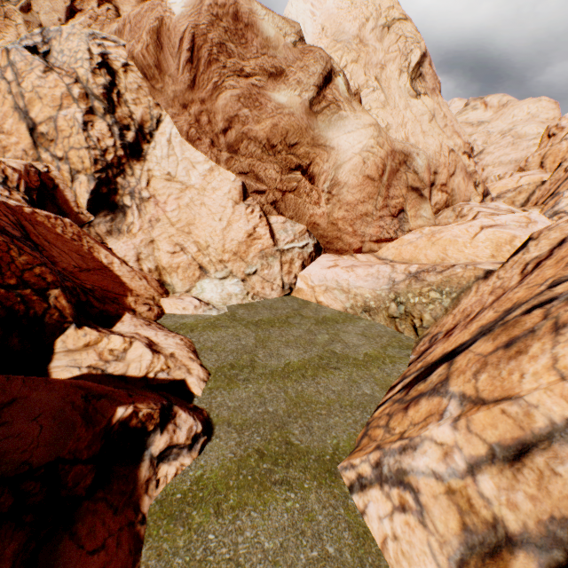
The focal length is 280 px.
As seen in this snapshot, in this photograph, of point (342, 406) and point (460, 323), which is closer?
point (342, 406)

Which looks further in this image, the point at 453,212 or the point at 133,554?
the point at 453,212

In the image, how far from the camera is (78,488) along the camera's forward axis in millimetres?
4293

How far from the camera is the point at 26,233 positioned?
29.3ft

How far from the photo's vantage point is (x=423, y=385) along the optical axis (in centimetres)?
640

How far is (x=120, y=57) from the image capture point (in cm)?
1417

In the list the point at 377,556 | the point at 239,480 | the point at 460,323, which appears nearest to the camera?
the point at 377,556

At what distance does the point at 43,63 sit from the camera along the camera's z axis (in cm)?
1278

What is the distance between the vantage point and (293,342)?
10305mm

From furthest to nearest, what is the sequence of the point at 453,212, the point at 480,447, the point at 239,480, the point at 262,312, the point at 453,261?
1. the point at 453,212
2. the point at 453,261
3. the point at 262,312
4. the point at 239,480
5. the point at 480,447

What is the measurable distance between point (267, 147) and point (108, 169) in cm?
769

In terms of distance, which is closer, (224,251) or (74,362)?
(74,362)

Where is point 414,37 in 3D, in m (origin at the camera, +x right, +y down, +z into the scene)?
(8.82, -16.71, 19.27)

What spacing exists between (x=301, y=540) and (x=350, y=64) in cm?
2529

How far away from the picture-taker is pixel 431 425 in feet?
16.3

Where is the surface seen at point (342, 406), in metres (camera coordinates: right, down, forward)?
(1.56, 3.29, 7.60)

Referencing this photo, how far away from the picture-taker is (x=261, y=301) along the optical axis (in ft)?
44.2

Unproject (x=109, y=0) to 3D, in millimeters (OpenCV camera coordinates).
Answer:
(-13308, -21638, 21672)

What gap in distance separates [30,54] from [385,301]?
63.5ft

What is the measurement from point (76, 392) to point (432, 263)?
14683 mm

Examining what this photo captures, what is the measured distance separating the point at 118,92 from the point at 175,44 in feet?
12.0

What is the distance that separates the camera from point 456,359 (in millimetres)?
6234

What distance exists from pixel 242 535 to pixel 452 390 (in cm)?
435
